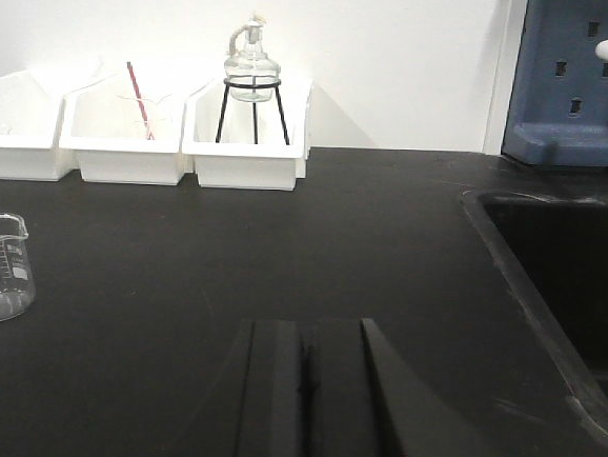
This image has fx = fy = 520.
1. Does this frame include the sink? (yes/no)
yes
2. camera to the blue pegged rack distance pls
Reply in plain English. Write "skip" for anything that's not in the picture.
The camera is separated from the blue pegged rack by 31 in.
3. How far is the surface at <567, 18> from where the picture was taken? Reply in plain English.
Seen from the camera, the surface at <567, 18> lies at a depth of 30 in.
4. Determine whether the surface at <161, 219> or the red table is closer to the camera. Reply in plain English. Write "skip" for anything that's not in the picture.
skip
